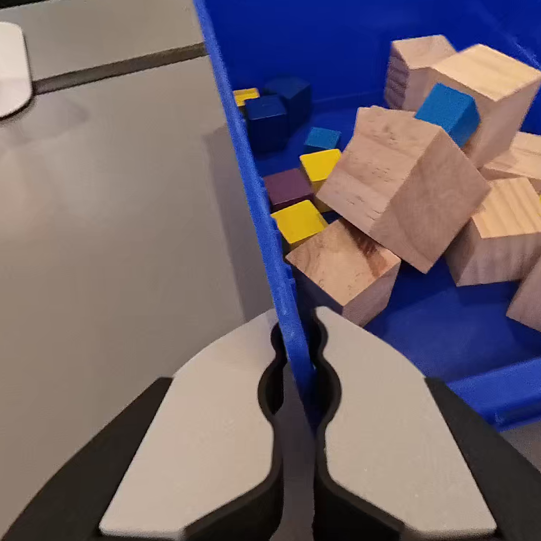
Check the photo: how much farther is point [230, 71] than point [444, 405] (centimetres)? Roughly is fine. 23 cm.
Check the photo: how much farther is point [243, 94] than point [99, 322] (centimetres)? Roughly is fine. 8 cm.
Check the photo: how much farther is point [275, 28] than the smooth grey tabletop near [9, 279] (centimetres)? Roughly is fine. 5 cm.
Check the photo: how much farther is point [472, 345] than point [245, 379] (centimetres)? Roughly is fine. 10 cm.
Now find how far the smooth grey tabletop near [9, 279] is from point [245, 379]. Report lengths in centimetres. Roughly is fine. 21 cm.
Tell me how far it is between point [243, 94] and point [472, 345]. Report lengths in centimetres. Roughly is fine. 23 cm.
